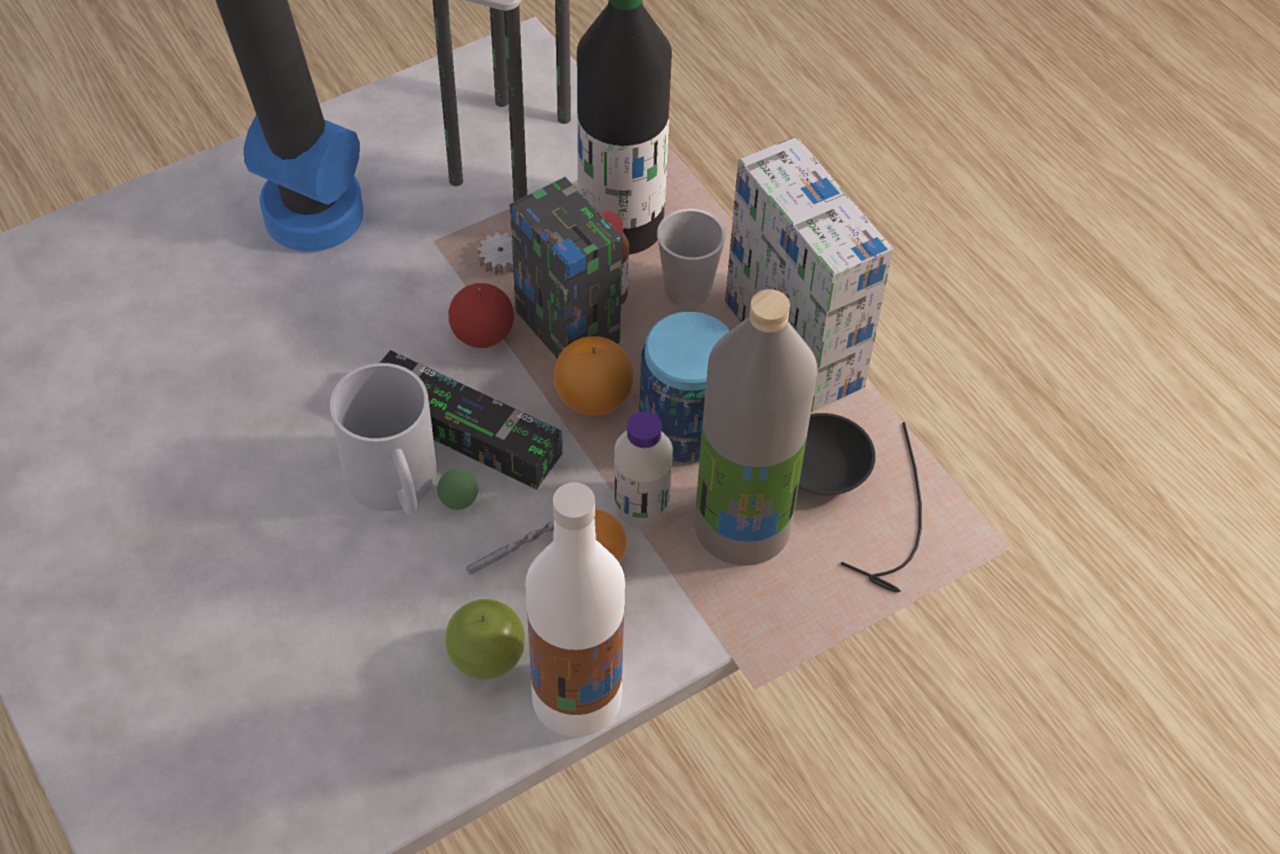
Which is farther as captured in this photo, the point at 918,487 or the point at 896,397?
the point at 896,397

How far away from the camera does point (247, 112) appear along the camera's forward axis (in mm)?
2843

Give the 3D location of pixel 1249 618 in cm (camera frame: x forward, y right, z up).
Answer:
(233.8, 79.6, -25.0)

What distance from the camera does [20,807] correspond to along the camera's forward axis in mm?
2148

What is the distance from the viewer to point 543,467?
5.358ft

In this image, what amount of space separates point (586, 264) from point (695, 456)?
0.667 feet

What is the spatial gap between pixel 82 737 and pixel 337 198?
1.920ft

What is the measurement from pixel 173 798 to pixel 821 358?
680 mm

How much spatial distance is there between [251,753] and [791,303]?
61.9 centimetres

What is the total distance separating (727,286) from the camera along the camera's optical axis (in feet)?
5.767

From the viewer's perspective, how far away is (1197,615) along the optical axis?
2.339 metres

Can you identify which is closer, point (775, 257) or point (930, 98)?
point (775, 257)

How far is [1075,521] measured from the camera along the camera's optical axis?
2421 mm

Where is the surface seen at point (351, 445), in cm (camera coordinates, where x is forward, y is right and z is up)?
(155.4, -25.0, -1.6)

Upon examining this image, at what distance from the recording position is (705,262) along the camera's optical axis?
5.616 feet

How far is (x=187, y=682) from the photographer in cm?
152.1

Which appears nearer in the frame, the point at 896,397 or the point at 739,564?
the point at 739,564
